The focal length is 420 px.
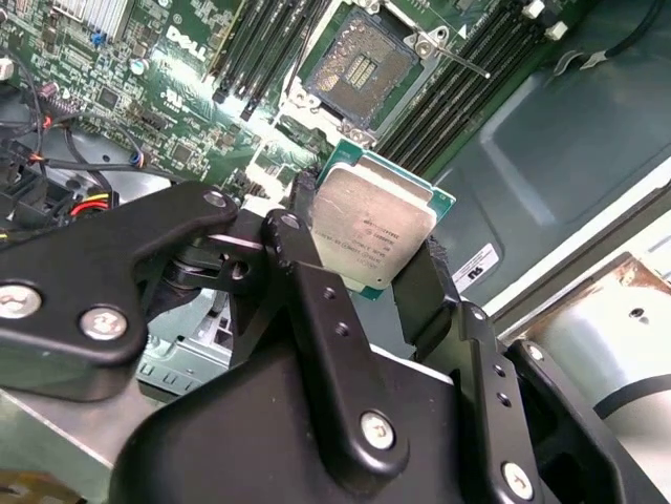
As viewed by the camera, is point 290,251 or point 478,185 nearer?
point 290,251

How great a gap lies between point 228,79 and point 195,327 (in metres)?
0.170

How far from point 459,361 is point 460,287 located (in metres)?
0.129

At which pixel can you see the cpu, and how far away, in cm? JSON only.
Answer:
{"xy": [372, 230], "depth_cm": 14.7}

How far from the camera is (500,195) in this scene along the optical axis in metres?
0.237

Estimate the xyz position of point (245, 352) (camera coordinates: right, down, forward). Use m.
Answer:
(-0.022, 0.025, 0.102)

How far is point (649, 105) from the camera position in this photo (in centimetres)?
18.0

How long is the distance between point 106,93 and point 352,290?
235 millimetres

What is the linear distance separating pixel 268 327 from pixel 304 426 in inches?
1.27

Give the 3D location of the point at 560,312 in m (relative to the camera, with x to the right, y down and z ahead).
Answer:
(0.222, 0.062, 0.405)

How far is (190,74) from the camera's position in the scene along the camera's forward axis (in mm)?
272

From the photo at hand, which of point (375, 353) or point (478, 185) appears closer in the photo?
point (375, 353)

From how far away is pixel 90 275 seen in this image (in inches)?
2.66

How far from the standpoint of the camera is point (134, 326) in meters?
0.064

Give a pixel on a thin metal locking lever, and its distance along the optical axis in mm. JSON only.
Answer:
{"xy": [453, 55], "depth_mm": 239}

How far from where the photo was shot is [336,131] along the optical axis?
0.936ft

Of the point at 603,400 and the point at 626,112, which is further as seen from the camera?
the point at 603,400

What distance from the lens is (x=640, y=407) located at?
32.7cm

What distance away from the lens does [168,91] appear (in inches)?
11.00
